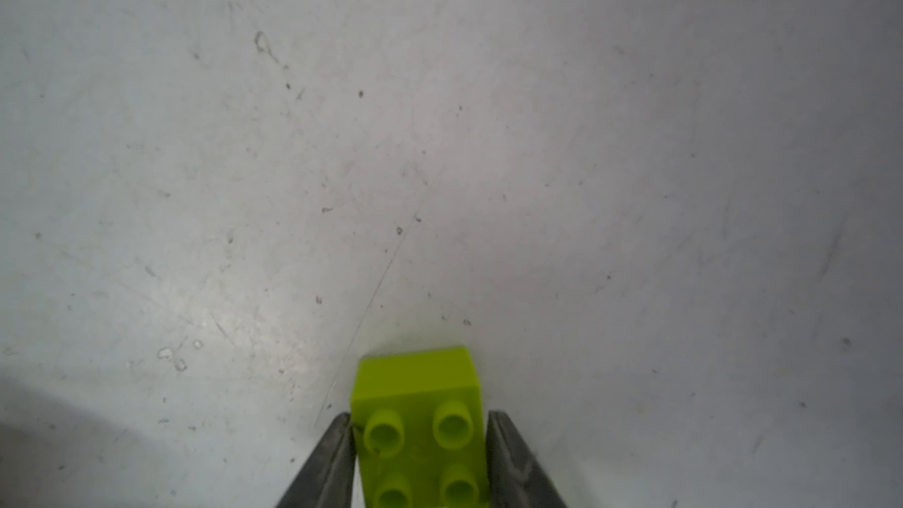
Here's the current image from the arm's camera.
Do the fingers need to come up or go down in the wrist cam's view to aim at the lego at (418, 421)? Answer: Up.
